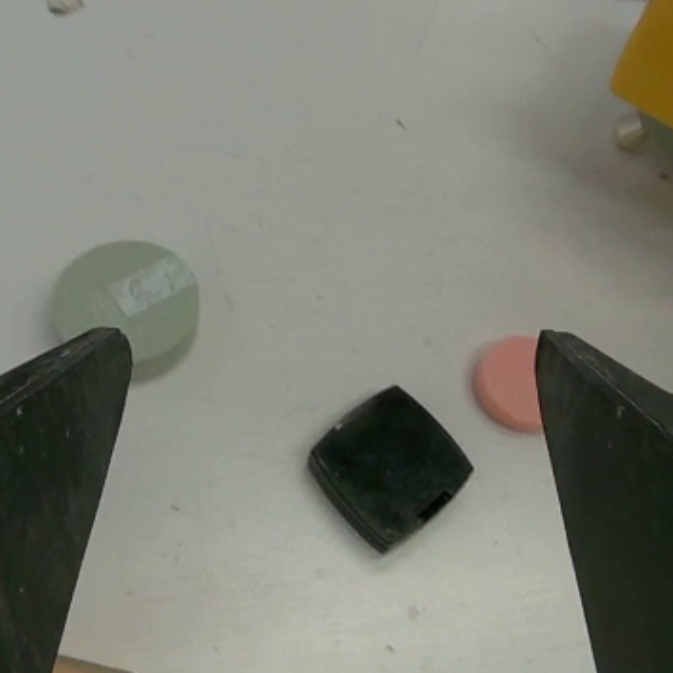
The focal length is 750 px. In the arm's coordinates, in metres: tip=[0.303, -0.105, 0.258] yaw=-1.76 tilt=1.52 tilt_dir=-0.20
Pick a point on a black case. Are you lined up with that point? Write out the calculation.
Black case: at (389, 466)
Going straight down, the gripper lands at: (221, 608)
Error right in the picture ~ 0.075 m
Error up in the picture ~ 0.067 m
Picture right, in the arm's axes = (cos(yaw), sin(yaw)) = (cos(-1.76), sin(-1.76)) = (-0.188, -0.982)
Picture up, in the arm's axes = (-sin(yaw), cos(yaw)) = (0.982, -0.188)
Move = error right * picture right + error up * picture up = 0.075 * (-0.188, -0.982) + 0.067 * (0.982, -0.188) = (0.052, -0.086) m
New position = tip + move = (0.303, -0.105) + (0.052, -0.086) = (0.355, -0.191) m
Length of the move = sqrt(0.052**2 + (-0.086)**2) = 0.100 m
Lined up (within 0.02 m)? 0.100 >= 0.02, so no
